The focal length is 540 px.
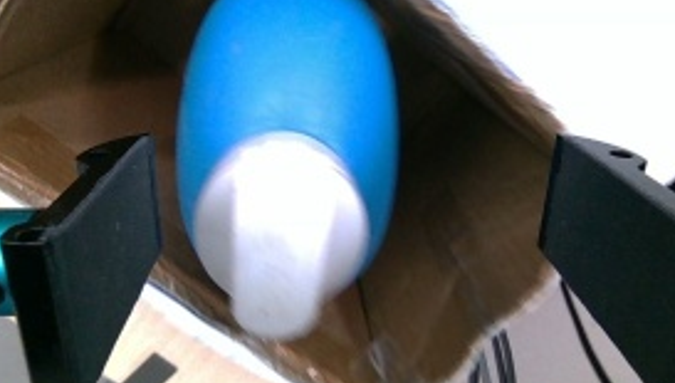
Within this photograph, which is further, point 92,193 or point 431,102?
point 431,102

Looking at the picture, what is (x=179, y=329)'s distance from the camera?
358 mm

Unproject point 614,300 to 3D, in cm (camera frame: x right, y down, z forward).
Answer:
(4.4, 1.7, 9.0)

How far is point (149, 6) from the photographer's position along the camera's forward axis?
271 mm

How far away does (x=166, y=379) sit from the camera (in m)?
0.375

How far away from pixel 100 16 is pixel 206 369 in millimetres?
252

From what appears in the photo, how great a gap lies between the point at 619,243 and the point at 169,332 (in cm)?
32.4

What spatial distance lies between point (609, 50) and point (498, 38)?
0.202 ft

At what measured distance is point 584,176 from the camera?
0.311 feet

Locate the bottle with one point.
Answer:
(300, 97)

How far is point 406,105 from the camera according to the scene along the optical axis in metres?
0.291

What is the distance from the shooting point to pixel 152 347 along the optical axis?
1.190 ft

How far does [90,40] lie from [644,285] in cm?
22.7

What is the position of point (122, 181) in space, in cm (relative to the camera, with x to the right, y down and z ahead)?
(-3.6, -0.2, 8.7)

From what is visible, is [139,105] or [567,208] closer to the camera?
[567,208]

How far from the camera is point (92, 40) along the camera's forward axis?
23.2cm

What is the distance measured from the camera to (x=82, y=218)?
7.3 centimetres

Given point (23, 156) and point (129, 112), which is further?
point (129, 112)
